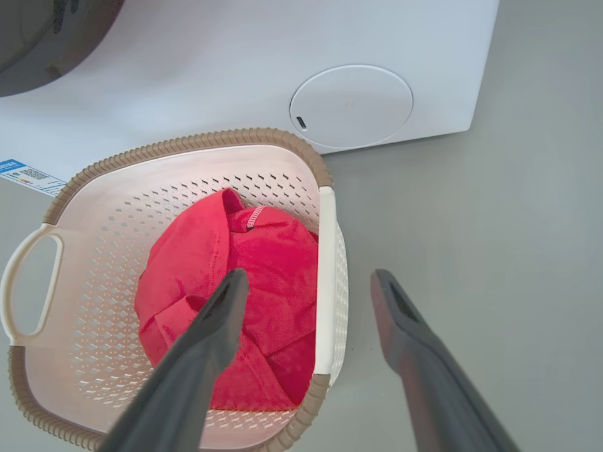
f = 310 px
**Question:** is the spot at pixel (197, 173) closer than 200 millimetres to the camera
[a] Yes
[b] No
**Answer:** b

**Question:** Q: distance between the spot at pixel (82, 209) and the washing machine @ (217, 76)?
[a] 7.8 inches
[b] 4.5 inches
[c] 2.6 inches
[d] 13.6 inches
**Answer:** a

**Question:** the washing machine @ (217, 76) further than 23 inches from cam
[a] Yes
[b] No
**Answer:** b

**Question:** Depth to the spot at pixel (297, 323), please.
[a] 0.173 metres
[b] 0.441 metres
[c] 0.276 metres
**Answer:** c

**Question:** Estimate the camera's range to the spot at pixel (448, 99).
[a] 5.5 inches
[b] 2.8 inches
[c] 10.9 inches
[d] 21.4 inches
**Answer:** c

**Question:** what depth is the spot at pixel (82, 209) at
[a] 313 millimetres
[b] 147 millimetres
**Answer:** a

